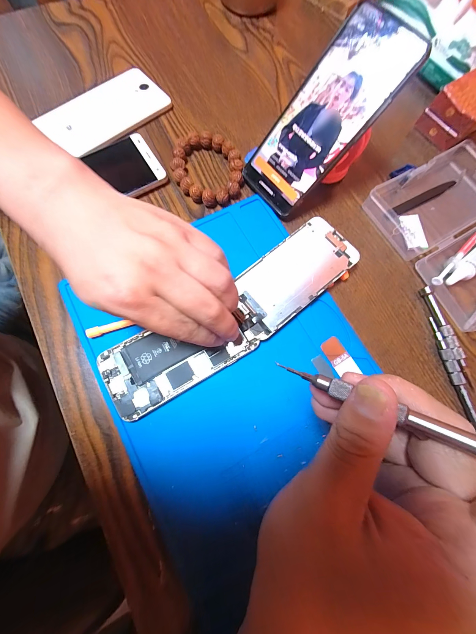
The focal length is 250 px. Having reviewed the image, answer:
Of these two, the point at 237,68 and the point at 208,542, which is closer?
the point at 208,542

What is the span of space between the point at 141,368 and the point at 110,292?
92mm

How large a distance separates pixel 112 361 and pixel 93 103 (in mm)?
318

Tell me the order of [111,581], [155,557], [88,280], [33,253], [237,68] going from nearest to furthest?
[88,280]
[155,557]
[33,253]
[237,68]
[111,581]

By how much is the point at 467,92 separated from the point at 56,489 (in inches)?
29.30

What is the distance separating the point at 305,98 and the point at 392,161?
0.470 feet

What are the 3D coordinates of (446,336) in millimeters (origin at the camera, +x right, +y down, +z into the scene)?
(200, 19, 239)

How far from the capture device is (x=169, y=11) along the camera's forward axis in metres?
0.357

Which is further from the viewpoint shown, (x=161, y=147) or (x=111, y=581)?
(x=111, y=581)

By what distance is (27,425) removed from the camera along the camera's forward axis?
28.5 centimetres

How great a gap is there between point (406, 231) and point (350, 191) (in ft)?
0.254

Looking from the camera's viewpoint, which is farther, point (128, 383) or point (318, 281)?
point (318, 281)

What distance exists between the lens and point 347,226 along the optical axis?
0.277 meters

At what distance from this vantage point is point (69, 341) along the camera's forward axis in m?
0.231

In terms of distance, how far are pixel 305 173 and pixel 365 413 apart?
234 mm

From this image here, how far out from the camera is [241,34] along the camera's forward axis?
35.4 centimetres

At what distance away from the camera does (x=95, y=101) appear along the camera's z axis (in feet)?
0.993

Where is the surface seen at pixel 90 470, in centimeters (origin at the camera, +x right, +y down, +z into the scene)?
(-12.1, 12.6, 20.5)

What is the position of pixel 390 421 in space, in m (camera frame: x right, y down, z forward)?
(0.062, 0.042, 0.101)

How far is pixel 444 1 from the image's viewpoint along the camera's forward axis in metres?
0.329

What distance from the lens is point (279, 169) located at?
0.261 metres

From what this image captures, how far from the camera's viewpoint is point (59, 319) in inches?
9.30

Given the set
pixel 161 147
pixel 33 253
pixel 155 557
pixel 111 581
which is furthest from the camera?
pixel 111 581
